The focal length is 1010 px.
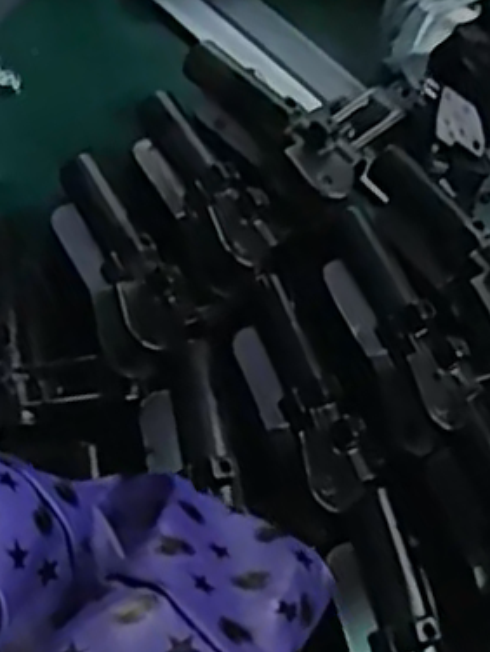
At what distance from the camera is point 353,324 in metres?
0.366

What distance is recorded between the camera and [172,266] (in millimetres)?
375

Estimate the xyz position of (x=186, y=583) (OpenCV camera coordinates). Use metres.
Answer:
(-0.014, 0.061, 0.239)

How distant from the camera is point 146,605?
9.03 inches

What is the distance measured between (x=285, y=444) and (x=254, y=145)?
0.426 feet

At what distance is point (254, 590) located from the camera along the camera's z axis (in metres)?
0.252

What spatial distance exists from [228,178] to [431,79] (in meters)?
0.102

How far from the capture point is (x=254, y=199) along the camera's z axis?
374mm

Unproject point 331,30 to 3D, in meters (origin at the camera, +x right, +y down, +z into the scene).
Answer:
(0.042, -0.144, 0.494)

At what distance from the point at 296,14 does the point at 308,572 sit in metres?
0.314

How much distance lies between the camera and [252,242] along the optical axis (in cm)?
37.6

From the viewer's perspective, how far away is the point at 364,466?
0.343m

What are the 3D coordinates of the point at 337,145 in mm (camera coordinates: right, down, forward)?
(37, -71, 399)

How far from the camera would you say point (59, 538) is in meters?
0.260

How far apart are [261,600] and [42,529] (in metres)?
0.057

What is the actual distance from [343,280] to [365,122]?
8.1 cm

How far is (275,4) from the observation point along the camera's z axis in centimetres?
49.2
